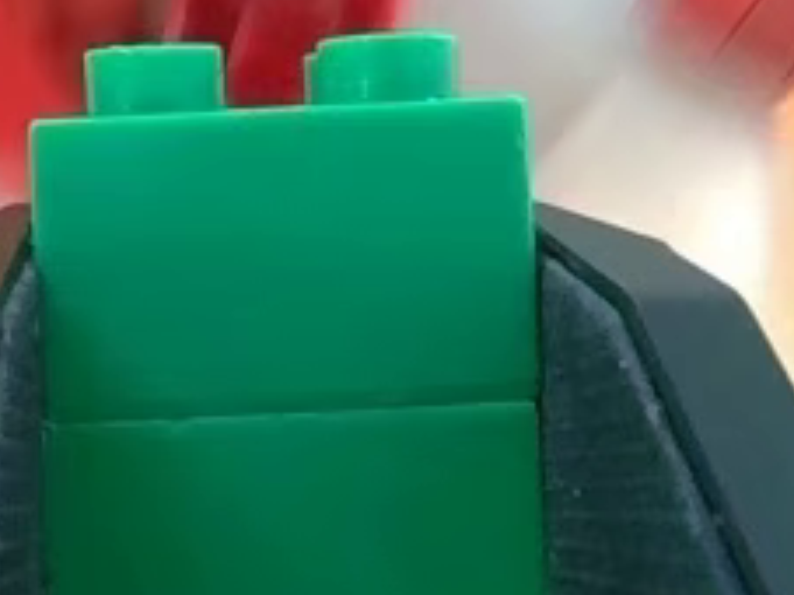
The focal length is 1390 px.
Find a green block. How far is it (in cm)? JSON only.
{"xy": [285, 393], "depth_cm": 8.7}
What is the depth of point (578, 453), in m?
0.080
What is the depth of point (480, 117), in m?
0.088
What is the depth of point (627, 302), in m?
0.077
